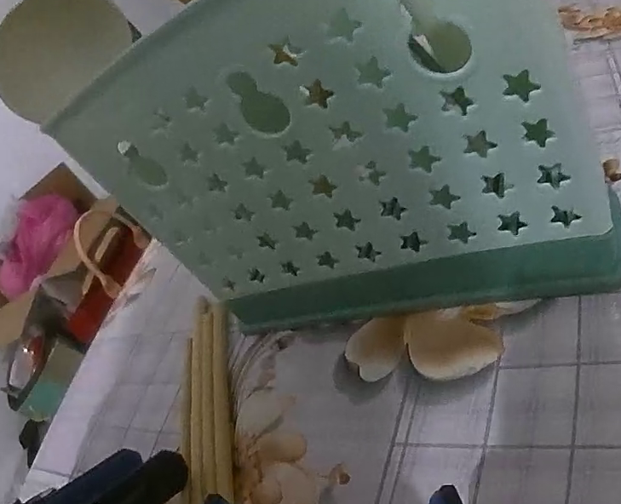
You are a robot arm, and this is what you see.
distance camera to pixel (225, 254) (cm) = 22.3
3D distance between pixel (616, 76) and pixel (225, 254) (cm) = 23.8
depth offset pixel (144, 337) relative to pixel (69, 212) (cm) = -89.0
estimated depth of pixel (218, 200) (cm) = 19.8
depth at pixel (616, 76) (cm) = 25.5
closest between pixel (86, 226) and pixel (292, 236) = pixel (292, 236)
